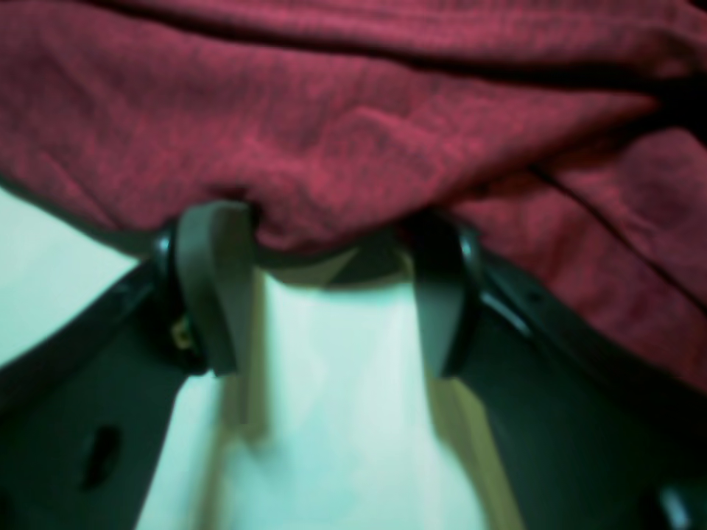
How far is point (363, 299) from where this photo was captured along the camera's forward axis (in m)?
0.129

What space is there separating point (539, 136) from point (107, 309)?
0.346ft

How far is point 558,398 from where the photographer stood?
6.6cm

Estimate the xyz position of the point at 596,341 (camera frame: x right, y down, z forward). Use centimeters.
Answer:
(3.9, 1.2, 6.6)

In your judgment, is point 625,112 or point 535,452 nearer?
point 535,452

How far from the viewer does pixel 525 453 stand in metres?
0.076

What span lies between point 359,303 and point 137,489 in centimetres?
7.6

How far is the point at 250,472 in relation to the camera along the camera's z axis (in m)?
0.123

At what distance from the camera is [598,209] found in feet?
0.364

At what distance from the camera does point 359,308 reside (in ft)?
0.421

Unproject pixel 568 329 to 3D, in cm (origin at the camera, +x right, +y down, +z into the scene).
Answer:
(3.5, 1.1, 6.9)

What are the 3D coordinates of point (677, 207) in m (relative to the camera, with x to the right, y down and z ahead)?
(0.083, -0.015, 0.107)

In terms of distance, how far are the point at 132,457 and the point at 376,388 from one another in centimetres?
7.3

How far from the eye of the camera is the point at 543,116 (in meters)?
0.105

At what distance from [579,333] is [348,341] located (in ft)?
0.236

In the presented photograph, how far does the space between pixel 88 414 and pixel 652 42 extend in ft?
0.457

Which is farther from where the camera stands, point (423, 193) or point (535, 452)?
point (423, 193)

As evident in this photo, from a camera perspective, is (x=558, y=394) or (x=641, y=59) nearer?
(x=558, y=394)

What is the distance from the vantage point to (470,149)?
0.104 metres

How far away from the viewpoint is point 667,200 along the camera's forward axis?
0.108m

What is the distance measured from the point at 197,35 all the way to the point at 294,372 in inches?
4.02
